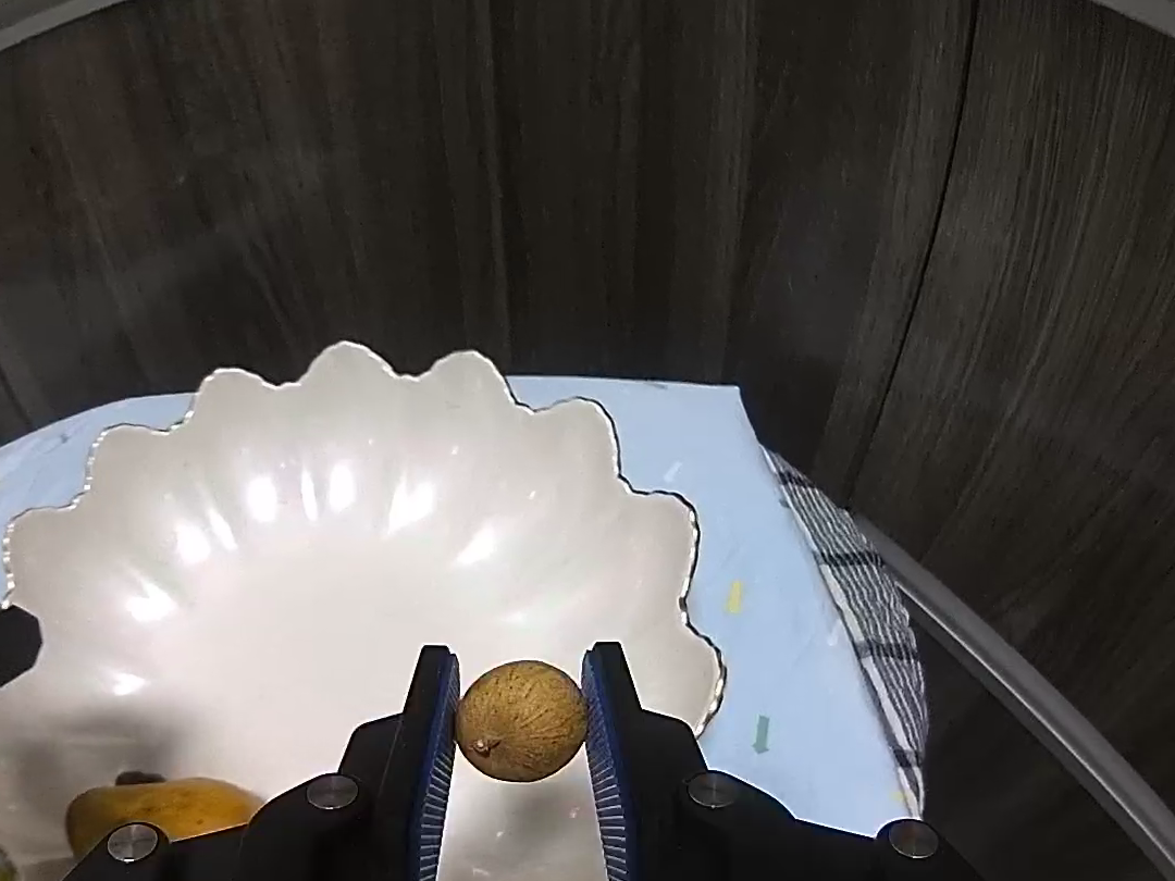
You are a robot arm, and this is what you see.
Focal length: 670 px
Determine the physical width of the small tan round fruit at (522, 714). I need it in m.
~0.022 m

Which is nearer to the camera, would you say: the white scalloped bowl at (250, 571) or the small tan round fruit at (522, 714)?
The small tan round fruit

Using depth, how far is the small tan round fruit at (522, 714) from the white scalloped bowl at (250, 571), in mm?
~226 mm

